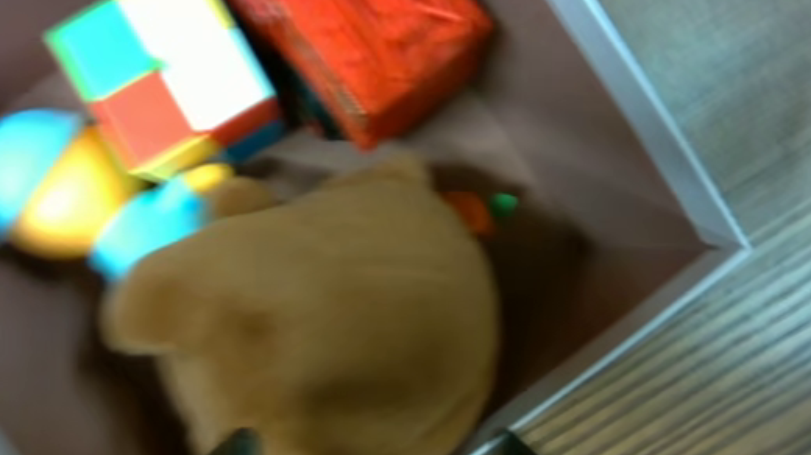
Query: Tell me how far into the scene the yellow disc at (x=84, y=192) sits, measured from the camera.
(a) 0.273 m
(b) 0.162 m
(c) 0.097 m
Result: b
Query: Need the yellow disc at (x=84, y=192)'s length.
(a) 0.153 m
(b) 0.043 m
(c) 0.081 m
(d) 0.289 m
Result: b
